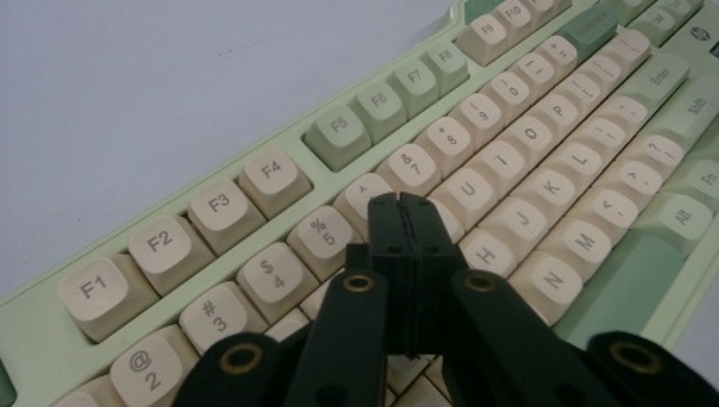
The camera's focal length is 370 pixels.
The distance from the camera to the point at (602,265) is 12.1 centimetres.
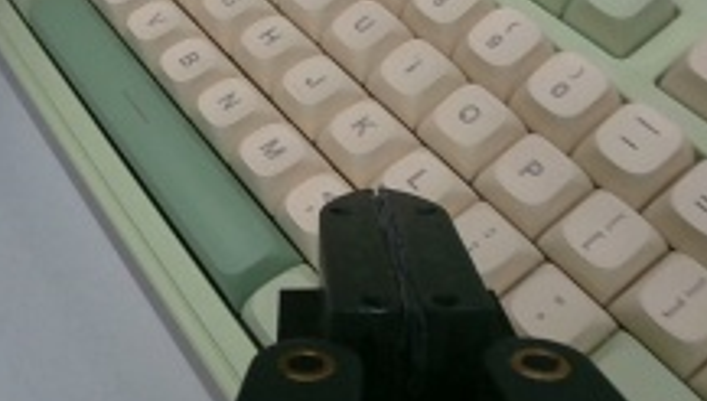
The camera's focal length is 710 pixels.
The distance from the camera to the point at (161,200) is 16.2 centimetres.
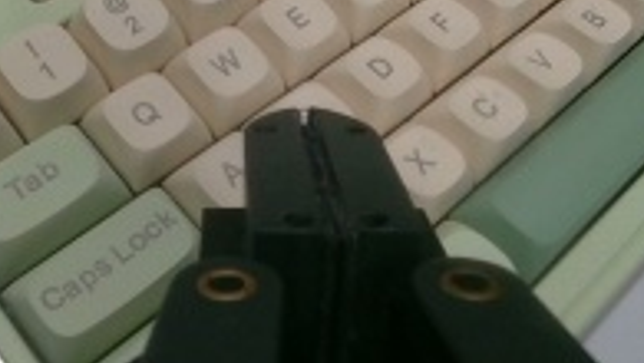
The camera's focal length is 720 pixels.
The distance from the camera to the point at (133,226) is 11.6 centimetres.
